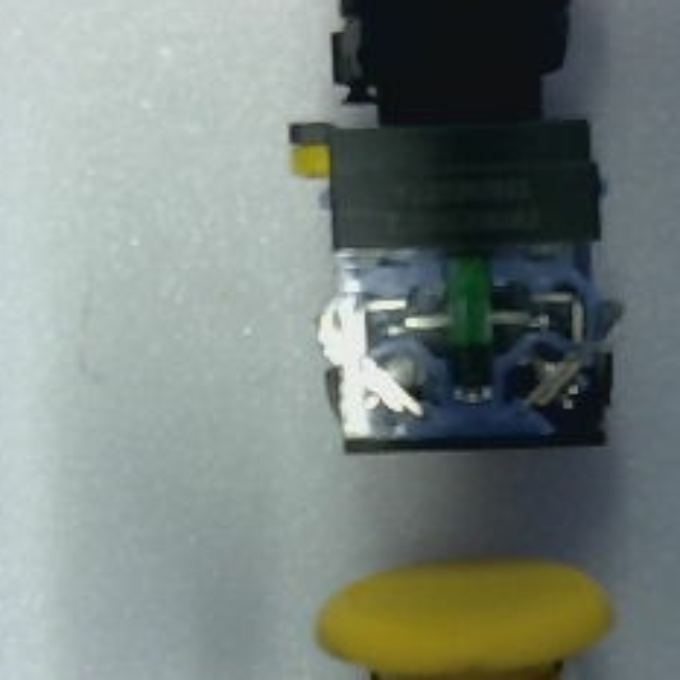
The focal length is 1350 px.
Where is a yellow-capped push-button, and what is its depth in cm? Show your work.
Pixel: (471, 628)
Opposite edges: (319, 630), (605, 630)
Apparent span = 605 - 319 = 286 px
True span ≈ 3.6 cm
Depth = focal length · true span / apparent span = 1350 · 3.6 / 286 = 17.0 cm
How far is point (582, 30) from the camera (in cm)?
18.8
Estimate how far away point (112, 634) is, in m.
0.197
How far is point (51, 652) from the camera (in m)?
0.197
